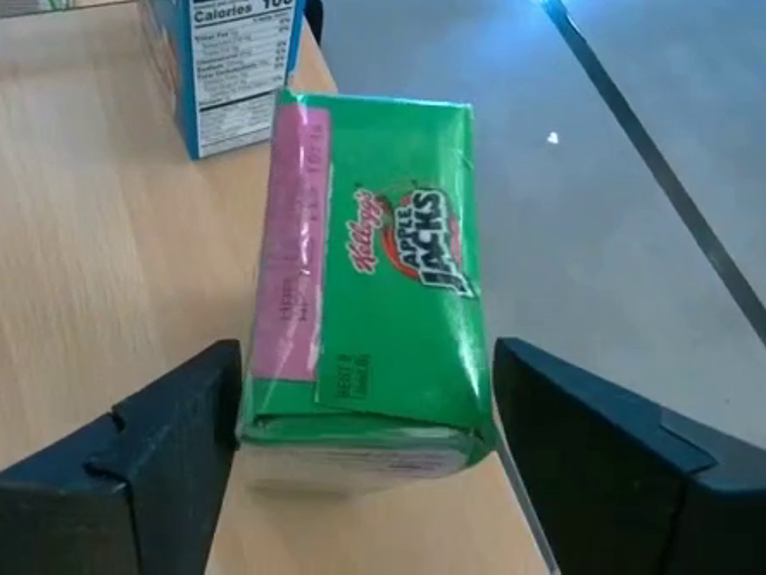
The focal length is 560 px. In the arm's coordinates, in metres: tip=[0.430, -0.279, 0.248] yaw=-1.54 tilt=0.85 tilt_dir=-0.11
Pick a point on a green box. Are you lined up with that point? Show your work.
Green box: pixel (380, 265)
Where the gripper would land if lowered vertically: (375, 361)
Offset right in the image ≈ -0.004 m
Offset up in the image ≈ 0.010 m
Image right, in the arm's axes = (cos(yaw), sin(yaw)) = (cos(-1.54), sin(-1.54)) = (0.031, -1.000)
Image up, in the arm's axes = (-sin(yaw), cos(yaw)) = (1.000, 0.031)
Move = offset right × image right + offset up × image up = -0.004 × (0.031, -1.000) + 0.010 × (1.000, 0.031) = (0.010, 0.004) m
Goal = tip + move = (0.430, -0.279) + (0.010, 0.004) = (0.440, -0.275) m
Length of the move = √(0.010² + 0.004²) = 0.011 m
Lined up (within 0.02 m)? 0.011 < 0.02, so yes
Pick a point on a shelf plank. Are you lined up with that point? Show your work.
Shelf plank: pixel (18, 213)
Where the gripper would land if lowered vertically: (375, 361)
Offset right in the image ≈ -0.117 m
Offset up in the image ≈ 0.088 m
Image right, in the arm's axes = (cos(yaw), sin(yaw)) = (cos(-1.54), sin(-1.54)) = (0.031, -1.000)
Image up, in the arm's axes = (-sin(yaw), cos(yaw)) = (1.000, 0.031)
Move = offset right × image right + offset up × image up = -0.117 × (0.031, -1.000) + 0.088 × (1.000, 0.031) = (0.084, 0.120) m
Goal = tip + move = (0.430, -0.279) + (0.084, 0.120) = (0.514, -0.159) m
Length of the move = √(0.084² + 0.120²) = 0.146 m
Lined up (within 0.02 m)? 0.146 ≥ 0.02, so no
